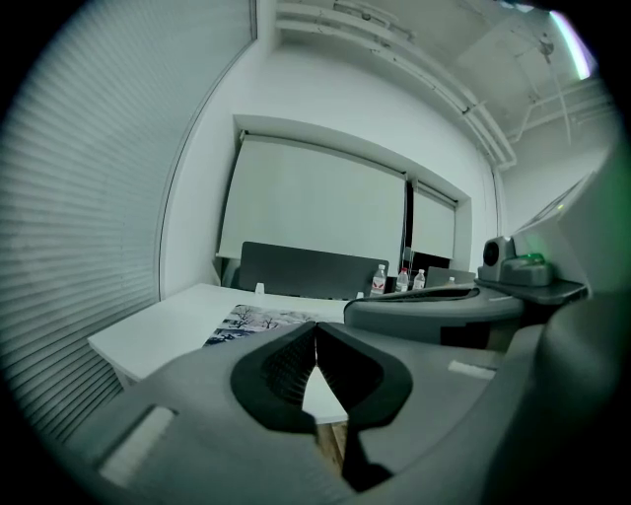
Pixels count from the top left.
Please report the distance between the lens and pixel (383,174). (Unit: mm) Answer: 1029 mm
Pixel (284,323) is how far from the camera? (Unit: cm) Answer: 47.3 cm
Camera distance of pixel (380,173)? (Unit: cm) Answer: 102.4 cm
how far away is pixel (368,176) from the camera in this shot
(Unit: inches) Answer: 39.5 in
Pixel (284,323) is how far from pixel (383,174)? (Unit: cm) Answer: 119.8 cm
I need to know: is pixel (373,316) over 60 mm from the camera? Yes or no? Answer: Yes
